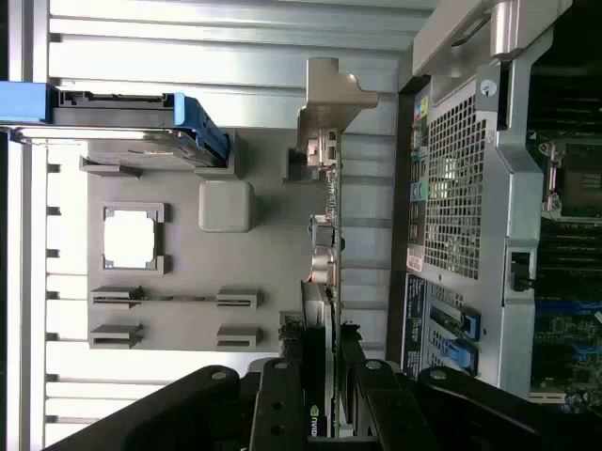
How much further away from here is the spot at (x=454, y=278) than the spot at (x=507, y=206) (centimeters)? Just the number.
=> 5.5
How far away does the spot at (x=153, y=216) sit from the point where this was shot (centimeters)? Just the number.
=> 32.1
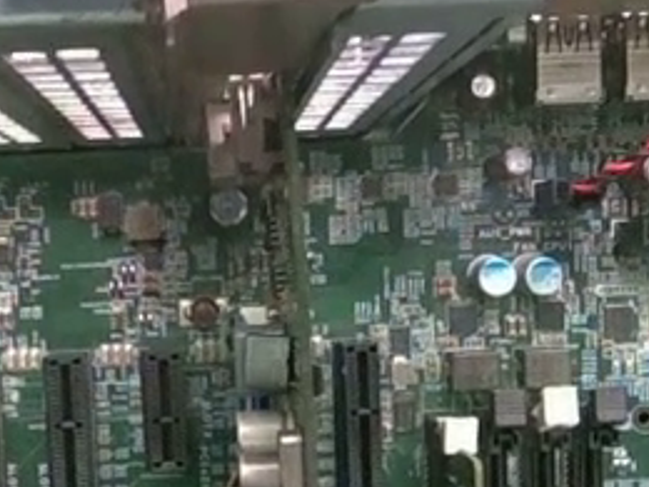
How far away does the spot at (x=68, y=353) sit from the point where this was shot (centimeters)? Just the number.
=> 20.1
